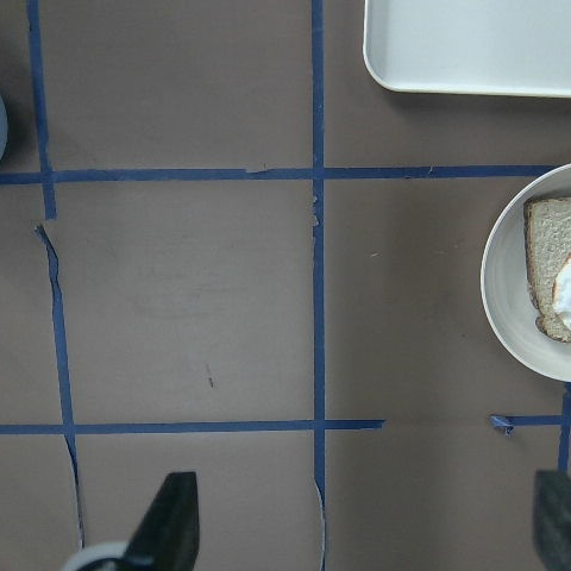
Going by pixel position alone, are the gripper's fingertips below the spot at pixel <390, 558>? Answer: no
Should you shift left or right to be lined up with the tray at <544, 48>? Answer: right
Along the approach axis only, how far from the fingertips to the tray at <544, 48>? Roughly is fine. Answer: 0.34 m
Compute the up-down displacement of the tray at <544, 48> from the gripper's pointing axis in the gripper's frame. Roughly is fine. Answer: 0.23 m up
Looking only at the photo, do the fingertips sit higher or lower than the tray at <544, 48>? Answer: lower
